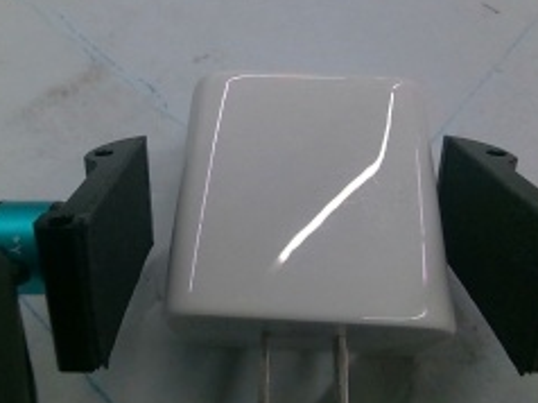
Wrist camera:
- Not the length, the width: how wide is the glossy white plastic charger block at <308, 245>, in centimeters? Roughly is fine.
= 4
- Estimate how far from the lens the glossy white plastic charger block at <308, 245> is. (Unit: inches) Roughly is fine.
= 3
